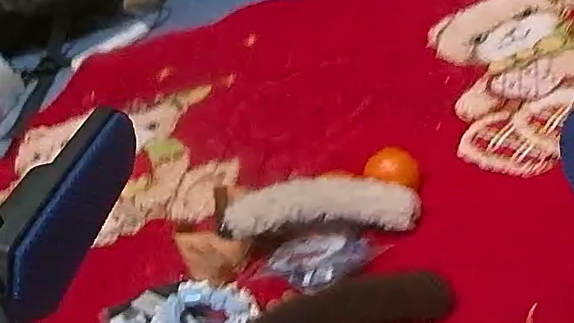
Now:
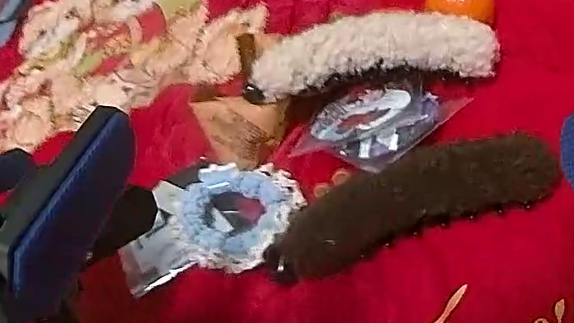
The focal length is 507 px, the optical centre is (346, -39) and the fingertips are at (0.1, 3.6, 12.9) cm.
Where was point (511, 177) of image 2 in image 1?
[418, 301]
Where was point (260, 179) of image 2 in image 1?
[226, 295]
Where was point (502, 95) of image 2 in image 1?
[418, 244]
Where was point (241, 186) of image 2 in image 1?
[210, 299]
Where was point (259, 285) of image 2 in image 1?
out of view
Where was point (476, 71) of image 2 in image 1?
[397, 226]
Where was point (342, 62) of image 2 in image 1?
[294, 212]
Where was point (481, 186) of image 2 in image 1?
[395, 307]
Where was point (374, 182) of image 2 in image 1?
[313, 300]
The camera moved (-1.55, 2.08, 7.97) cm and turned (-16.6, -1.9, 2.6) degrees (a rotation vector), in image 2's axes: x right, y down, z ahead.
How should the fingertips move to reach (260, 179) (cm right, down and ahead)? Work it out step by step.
In image 1: (226, 295)
Lens distortion: too large to triangulate
Estimated depth: about 23.0 cm
Right of the camera: about -4.2 cm
Down from the camera: about 10.7 cm
Offset = (right, down, depth) - fingertips = (-4.2, 10.7, 23.0) - (0.1, 3.6, 12.9) = (-4.3, 7.1, 10.1) cm
Between the fingers? no
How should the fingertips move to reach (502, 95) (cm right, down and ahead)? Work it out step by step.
In image 1: (418, 244)
Lens distortion: noticeable, but triangulation still works here
Without the rotation = (418, 244) rotated by (16.6, 1.9, -2.6) degrees = (435, 72)
Disparity in x = 435 - 502 = -67 px
Pixels from centre = 435 - 346 = 89 px
Depth = (focal length * move right - pixels from centre * move ahead) / disparity = (507 * (-1.55) - 89 * 7.97) / (-67) = (-785.85 - 709.33) / (-67) = -1495.18 / (-67) = 22.3 cm
Right of the camera: about 7.3 cm
Down from the camera: about 6.3 cm
Offset = (right, down, depth) - fingertips = (7.3, 6.3, 22.3) - (0.1, 3.6, 12.9) = (7.2, 2.7, 9.4) cm
Between the fingers? no
